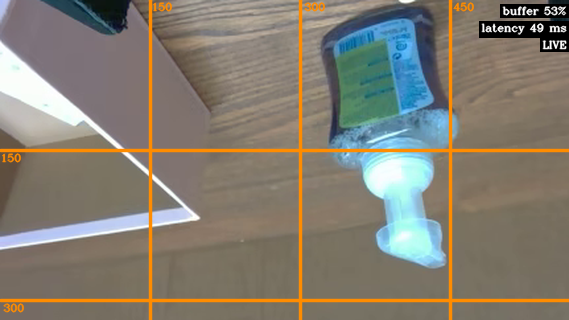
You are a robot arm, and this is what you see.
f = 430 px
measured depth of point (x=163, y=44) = 326 millimeters.
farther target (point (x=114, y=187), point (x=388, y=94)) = Point (x=114, y=187).
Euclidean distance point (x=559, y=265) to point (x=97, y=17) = 597 millimeters.
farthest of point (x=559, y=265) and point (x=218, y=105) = Point (x=559, y=265).
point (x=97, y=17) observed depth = 89 millimeters.
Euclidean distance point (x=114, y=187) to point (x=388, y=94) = 244 millimeters.
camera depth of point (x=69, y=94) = 222 millimeters.
